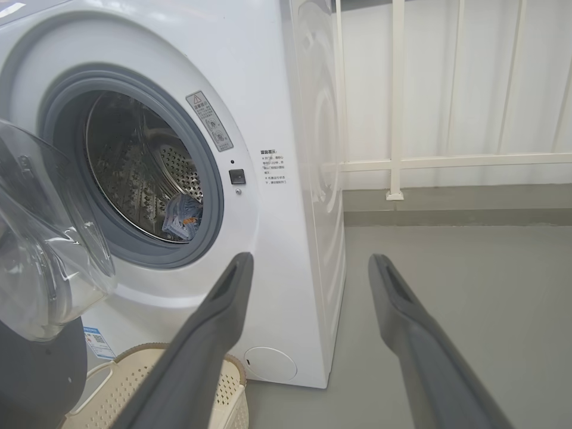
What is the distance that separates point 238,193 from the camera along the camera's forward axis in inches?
18.11

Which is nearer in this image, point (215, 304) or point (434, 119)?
point (215, 304)

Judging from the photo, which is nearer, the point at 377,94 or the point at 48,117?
the point at 48,117

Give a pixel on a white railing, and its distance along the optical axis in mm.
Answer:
(487,160), 1244 mm

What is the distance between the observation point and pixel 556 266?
85.7 cm

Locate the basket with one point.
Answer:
(224, 384)

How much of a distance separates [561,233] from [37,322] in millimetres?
1502

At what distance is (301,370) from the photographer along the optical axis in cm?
57.4

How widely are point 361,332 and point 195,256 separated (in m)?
0.476

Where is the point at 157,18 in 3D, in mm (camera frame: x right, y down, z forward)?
(-153, -234, 369)

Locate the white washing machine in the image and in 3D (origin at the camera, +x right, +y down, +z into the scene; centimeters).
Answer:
(291, 120), at (0.6, -11.7, 37.6)

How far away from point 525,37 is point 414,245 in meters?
0.906

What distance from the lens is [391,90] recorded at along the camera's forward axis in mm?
1315

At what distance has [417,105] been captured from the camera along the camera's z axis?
4.304ft

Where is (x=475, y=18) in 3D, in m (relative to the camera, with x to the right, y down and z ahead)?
(0.737, -0.766, 1.133)

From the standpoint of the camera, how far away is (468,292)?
2.681 ft

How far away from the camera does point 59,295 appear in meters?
0.314

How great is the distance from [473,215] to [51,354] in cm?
135.8

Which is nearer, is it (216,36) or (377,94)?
(216,36)

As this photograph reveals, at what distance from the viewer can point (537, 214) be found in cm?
109.8
